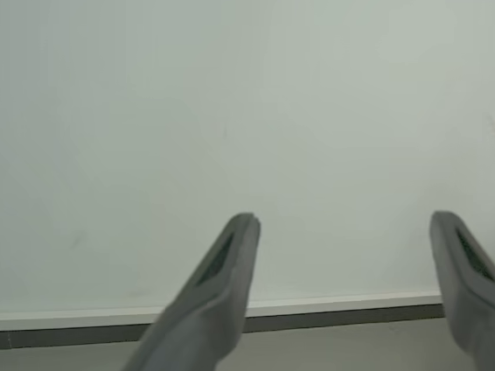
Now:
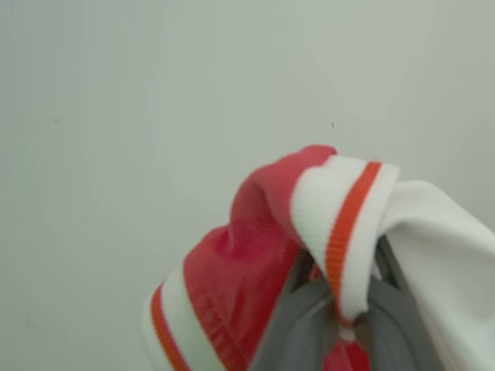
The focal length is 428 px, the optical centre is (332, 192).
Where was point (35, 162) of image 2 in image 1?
out of view
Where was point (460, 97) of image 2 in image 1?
out of view
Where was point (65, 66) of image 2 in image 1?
out of view
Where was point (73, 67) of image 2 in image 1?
out of view
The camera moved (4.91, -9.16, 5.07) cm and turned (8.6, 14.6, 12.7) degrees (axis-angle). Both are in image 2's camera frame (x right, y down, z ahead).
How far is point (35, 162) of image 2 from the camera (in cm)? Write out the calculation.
Same point in image 1: out of view, so can't triangulate
Estimated depth ≈ 45.6 cm
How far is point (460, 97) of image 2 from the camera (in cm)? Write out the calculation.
Same point in image 1: out of view, so can't triangulate
Estimated depth ≈ 81.0 cm
